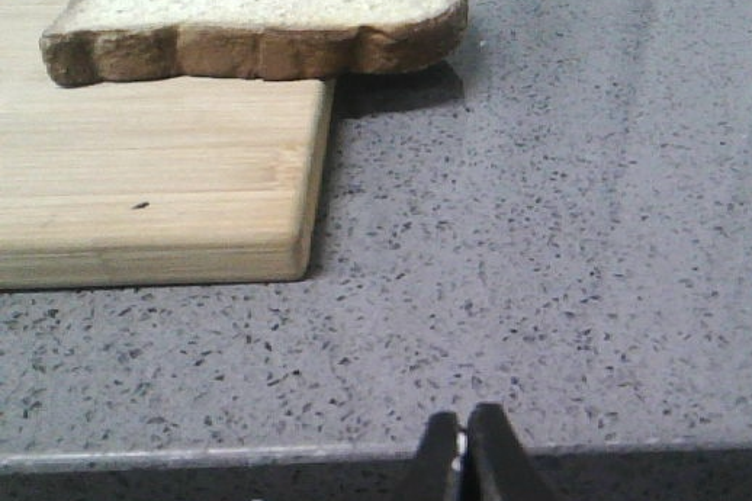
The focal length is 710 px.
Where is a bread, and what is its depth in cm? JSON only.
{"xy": [263, 2], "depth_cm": 25.2}
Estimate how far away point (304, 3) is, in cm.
25.2
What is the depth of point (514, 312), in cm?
18.6
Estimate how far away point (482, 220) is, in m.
0.216
